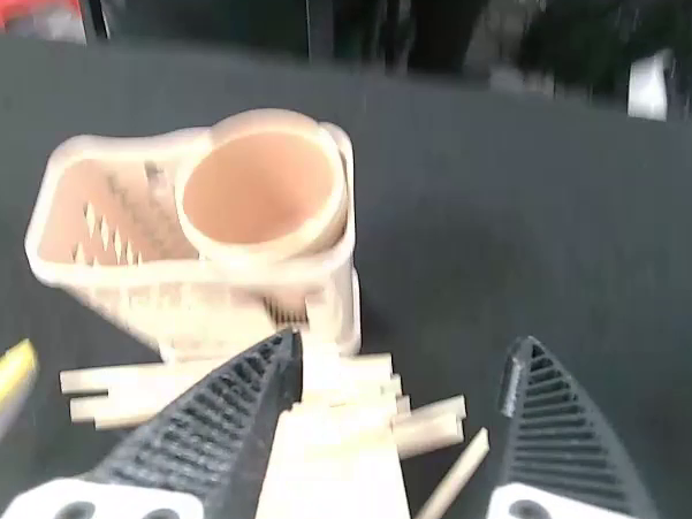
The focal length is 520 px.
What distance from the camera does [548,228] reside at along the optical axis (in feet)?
1.259

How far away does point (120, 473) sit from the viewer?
0.266 ft

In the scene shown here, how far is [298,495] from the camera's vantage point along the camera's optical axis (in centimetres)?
31.0

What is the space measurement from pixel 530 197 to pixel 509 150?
0.044 metres

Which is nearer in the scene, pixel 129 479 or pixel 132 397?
pixel 129 479

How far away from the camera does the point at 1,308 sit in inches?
15.34

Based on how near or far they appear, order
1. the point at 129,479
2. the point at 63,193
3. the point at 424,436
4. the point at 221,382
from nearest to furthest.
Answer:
1. the point at 129,479
2. the point at 221,382
3. the point at 63,193
4. the point at 424,436

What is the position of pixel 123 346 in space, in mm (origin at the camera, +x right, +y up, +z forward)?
(-159, -62, 372)

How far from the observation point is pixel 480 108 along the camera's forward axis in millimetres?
430

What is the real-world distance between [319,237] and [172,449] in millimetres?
136

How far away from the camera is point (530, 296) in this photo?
0.365m

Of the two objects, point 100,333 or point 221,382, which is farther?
point 100,333

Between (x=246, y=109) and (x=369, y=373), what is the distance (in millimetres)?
248

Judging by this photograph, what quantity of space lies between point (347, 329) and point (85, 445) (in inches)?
7.62

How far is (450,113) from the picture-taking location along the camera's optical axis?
1.412 ft

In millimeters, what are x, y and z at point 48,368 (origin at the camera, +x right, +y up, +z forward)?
(-211, -78, 370)

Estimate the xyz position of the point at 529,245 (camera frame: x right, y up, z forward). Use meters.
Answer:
(0.131, 0.010, 0.380)

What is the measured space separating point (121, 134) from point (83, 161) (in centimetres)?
20.5

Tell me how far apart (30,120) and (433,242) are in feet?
1.216

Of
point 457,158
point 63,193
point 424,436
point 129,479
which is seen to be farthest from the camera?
point 457,158

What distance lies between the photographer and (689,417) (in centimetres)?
32.9

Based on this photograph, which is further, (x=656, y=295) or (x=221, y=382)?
(x=656, y=295)

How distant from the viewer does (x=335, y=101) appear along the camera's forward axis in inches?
17.43
